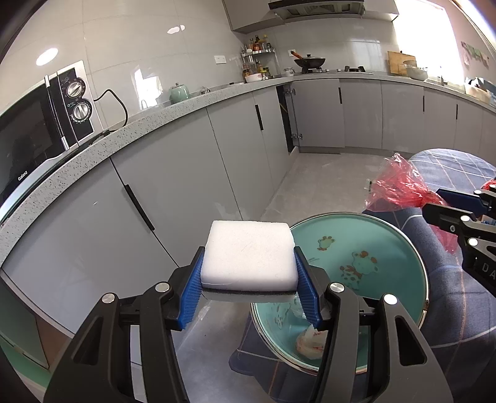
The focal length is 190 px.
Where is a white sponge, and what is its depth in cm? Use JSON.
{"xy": [247, 255], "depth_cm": 10.9}
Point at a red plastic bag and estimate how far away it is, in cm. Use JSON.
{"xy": [398, 188], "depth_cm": 13.3}
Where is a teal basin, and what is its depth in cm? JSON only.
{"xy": [360, 251], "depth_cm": 27.0}
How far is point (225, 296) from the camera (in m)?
0.101
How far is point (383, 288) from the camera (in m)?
0.225
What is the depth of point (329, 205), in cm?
116.5
